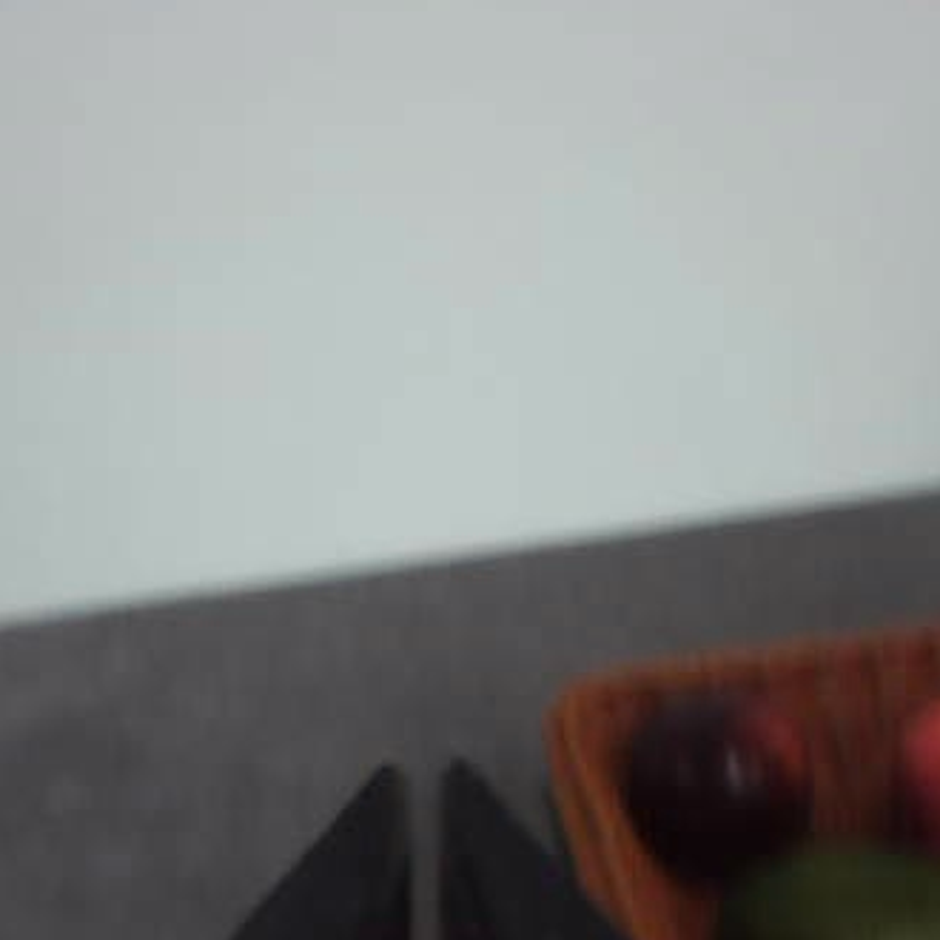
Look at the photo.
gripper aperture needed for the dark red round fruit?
6.0 cm.
